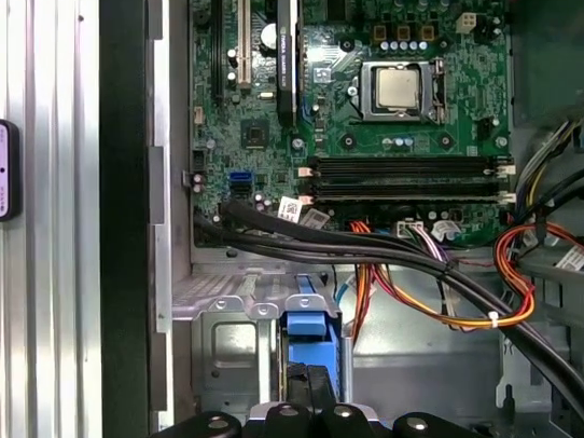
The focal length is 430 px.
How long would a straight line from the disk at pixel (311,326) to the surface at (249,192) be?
About 0.162 m.
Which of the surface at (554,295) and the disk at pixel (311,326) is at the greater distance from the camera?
The surface at (554,295).
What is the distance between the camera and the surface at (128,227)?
About 0.168 m.
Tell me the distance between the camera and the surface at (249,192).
About 0.324 m.
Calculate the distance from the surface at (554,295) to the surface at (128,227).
About 0.270 m.
